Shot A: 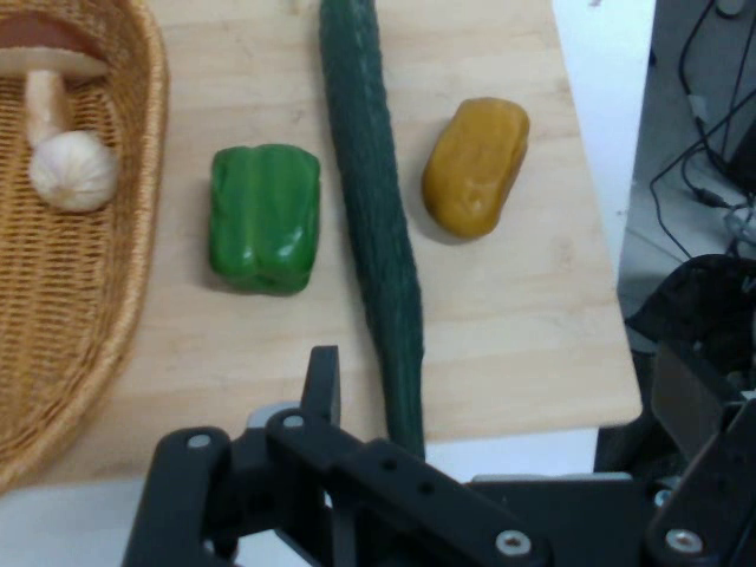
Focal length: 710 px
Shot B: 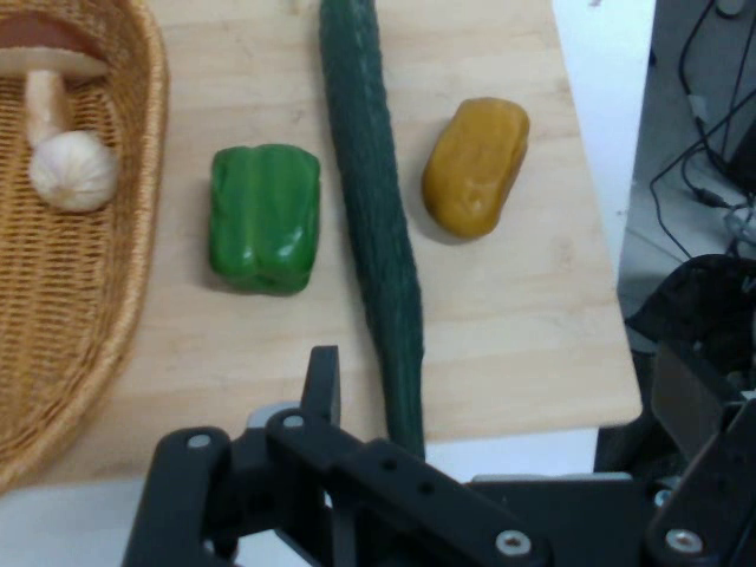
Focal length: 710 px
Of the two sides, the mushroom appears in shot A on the left.
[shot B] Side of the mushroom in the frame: left.
